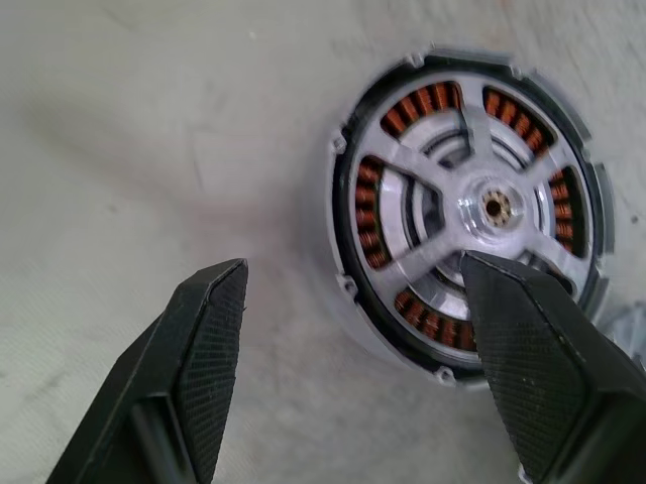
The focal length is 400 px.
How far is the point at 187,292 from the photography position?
0.077 m

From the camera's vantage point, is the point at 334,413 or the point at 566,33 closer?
the point at 334,413

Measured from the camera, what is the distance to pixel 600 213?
0.425 feet

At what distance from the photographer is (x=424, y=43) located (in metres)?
0.144

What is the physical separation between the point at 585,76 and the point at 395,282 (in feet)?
0.442

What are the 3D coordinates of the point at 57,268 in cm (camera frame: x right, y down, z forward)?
(-6.7, 0.7, 10.2)

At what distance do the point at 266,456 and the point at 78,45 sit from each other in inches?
4.96

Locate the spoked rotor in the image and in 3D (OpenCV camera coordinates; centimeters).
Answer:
[473, 206], at (4.5, -1.0, 11.5)

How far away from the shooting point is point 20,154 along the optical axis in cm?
10.1

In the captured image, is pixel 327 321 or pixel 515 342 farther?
pixel 327 321

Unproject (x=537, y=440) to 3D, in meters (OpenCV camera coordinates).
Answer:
(0.037, 0.034, 0.066)

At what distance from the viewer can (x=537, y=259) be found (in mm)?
124

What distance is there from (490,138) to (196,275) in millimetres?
95

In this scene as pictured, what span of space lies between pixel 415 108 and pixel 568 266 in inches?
2.71

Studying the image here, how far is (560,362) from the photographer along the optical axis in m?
0.063

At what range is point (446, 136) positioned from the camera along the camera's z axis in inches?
4.84

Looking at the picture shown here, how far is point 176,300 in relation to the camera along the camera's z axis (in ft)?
0.245

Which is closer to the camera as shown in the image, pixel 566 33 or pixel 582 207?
pixel 582 207
